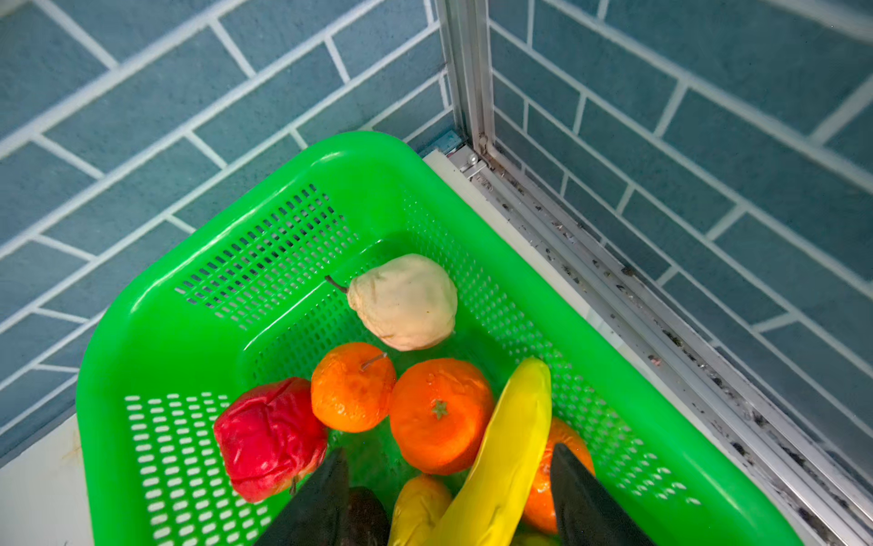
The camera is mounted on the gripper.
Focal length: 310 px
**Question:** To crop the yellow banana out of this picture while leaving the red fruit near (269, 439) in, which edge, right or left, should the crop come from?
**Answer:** Right

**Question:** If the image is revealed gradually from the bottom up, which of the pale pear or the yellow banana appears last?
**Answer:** The pale pear

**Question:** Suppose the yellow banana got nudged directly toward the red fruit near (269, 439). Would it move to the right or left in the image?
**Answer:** Left

